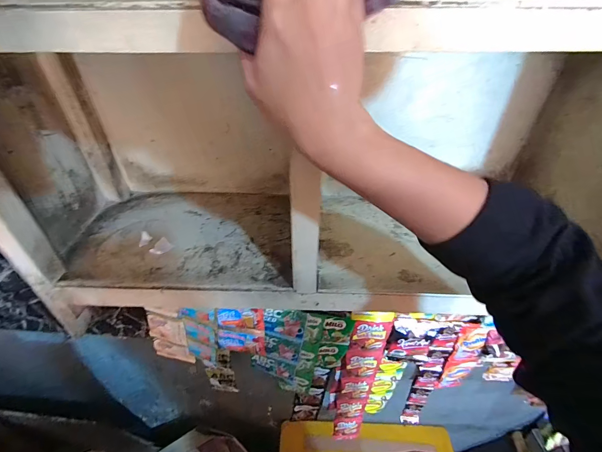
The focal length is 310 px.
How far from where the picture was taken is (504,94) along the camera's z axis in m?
0.510

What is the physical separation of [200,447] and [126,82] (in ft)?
5.043

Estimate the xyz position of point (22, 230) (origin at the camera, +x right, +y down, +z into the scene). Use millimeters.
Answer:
(-358, 6, 403)

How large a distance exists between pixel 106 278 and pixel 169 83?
32.5cm

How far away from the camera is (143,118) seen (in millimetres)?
559

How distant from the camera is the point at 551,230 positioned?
0.247m

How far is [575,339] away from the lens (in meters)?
0.225

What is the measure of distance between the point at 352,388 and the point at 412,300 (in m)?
0.511

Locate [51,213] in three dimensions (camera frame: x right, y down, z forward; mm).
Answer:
(-381, -19, 480)

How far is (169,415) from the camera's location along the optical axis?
137.5 cm

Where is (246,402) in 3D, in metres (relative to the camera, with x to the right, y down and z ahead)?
(-0.238, 0.771, 1.362)

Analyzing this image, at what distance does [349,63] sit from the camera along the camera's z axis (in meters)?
0.206

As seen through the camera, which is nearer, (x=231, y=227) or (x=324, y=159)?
(x=324, y=159)

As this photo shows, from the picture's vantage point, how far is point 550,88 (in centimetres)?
49.1

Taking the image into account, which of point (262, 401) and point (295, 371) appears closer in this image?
point (295, 371)

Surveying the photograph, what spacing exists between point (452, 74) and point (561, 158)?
0.663 ft

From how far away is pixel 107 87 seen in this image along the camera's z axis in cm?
52.3

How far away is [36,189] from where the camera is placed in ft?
1.472

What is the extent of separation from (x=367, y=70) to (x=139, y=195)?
1.611 ft

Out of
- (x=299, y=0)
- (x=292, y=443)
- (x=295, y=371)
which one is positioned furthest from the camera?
(x=292, y=443)

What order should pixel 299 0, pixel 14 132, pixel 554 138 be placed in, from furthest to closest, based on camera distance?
pixel 554 138 → pixel 14 132 → pixel 299 0

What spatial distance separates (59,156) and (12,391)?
3.930ft

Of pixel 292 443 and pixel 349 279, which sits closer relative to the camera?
pixel 349 279
